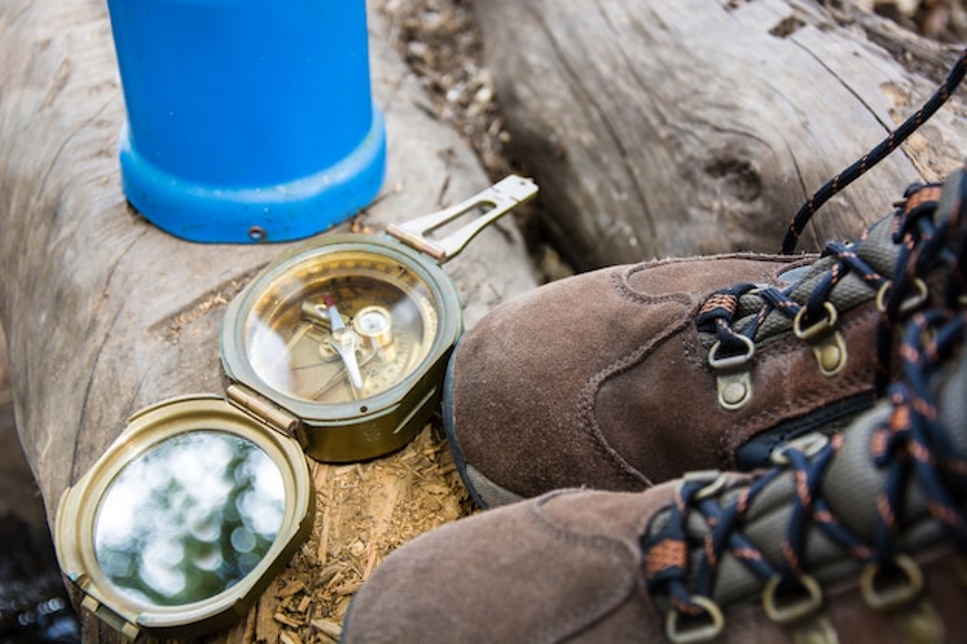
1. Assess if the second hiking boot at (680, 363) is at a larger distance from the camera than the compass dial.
No.
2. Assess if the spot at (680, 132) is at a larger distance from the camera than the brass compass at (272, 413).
Yes.
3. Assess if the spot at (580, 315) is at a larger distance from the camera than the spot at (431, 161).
No.
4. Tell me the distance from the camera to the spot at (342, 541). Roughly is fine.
45 cm.
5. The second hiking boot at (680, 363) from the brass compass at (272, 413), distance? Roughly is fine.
13 cm.
